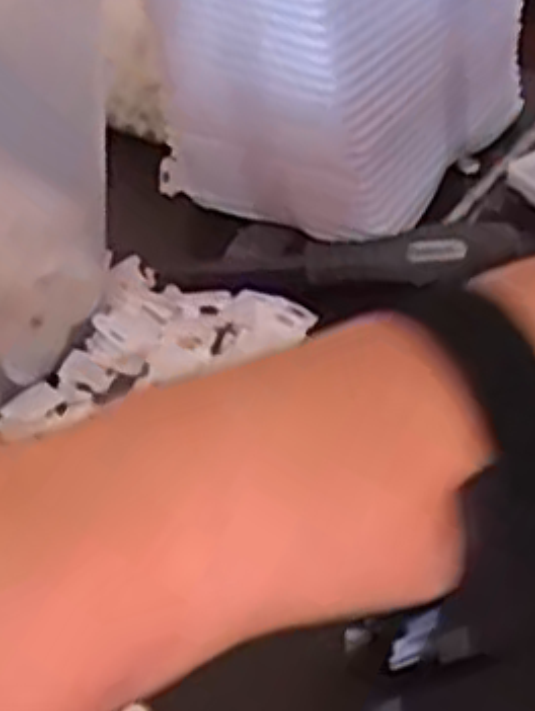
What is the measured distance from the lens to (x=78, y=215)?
0.428 m

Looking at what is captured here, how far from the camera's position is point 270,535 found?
0.697ft

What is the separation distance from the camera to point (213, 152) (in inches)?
18.85

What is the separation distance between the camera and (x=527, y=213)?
495 mm

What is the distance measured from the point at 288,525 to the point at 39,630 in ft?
0.151

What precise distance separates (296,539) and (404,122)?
0.896ft

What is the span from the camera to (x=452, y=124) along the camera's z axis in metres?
0.488

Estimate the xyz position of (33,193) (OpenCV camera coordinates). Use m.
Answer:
(-0.079, -0.055, 0.416)

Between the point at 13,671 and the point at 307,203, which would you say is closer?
the point at 13,671

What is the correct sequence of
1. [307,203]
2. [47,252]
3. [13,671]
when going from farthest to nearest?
[307,203] → [47,252] → [13,671]

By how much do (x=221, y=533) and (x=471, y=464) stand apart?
0.050m

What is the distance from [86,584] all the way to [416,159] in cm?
29.9

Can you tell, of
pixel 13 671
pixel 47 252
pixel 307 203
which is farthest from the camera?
pixel 307 203

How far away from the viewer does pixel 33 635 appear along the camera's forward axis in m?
0.203

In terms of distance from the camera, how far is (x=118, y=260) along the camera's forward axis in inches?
18.97

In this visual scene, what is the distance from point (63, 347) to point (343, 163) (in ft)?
0.398

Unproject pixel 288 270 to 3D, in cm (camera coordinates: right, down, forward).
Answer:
(0.8, -3.2, 45.5)

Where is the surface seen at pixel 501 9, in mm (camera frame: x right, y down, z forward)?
(94, -138, 487)

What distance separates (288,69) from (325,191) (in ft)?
0.168

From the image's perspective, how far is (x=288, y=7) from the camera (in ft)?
1.359

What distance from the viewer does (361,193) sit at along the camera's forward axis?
0.455m

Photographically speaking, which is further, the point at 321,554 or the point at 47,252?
the point at 47,252
